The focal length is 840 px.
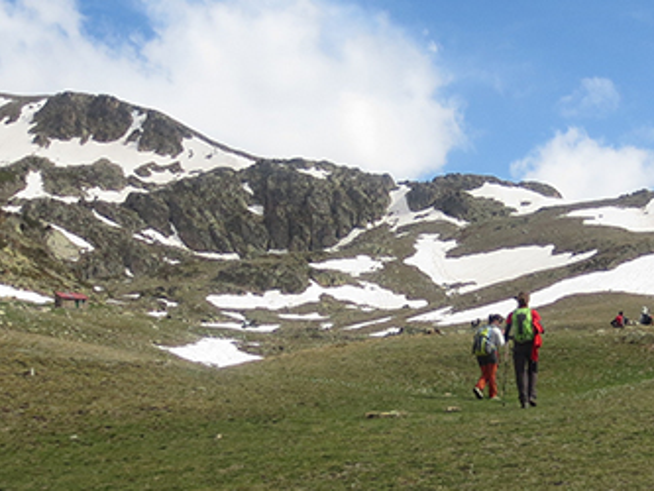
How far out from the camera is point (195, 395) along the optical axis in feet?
76.3

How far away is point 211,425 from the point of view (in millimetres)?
19042

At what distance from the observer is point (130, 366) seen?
92.9 ft

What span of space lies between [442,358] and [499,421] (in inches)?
703

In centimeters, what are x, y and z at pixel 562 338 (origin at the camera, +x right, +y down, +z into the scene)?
(1092, 427, 3749)

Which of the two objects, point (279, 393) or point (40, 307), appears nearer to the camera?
point (279, 393)

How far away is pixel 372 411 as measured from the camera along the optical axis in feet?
66.7

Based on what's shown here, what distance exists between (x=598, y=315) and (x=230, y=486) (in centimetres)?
6801

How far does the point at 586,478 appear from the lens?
37.0 ft

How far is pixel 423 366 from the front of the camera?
34.0 m

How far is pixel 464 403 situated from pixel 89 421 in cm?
942

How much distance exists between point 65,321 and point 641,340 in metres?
37.3

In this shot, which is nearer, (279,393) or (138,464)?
(138,464)

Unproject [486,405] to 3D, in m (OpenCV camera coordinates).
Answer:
(4.20, 4.15, 21.43)

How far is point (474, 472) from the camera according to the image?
40.6 feet

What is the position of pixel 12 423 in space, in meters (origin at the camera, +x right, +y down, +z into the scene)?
(-6.53, 3.76, 18.71)

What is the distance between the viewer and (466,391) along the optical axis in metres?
28.1

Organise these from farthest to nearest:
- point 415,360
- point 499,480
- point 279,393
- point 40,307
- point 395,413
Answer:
point 40,307, point 415,360, point 279,393, point 395,413, point 499,480

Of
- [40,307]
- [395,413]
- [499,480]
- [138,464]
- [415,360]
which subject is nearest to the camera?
[499,480]

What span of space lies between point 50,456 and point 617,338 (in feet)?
88.9

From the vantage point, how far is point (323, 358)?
38.1m

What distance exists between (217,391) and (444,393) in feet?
24.7

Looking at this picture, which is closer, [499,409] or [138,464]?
[138,464]
